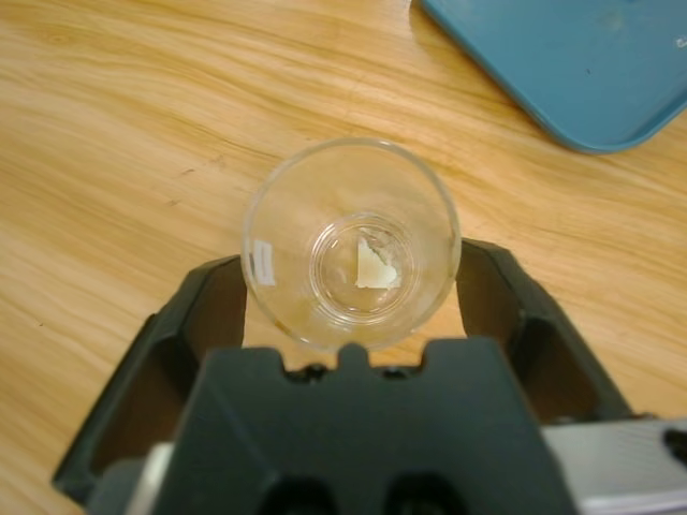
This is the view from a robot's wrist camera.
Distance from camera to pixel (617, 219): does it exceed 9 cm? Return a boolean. true
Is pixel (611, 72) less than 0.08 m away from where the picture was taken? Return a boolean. false
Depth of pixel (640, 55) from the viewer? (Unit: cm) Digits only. 17.2
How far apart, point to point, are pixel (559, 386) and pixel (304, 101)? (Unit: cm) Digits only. 20.3
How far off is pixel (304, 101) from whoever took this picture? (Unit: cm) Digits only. 20.1
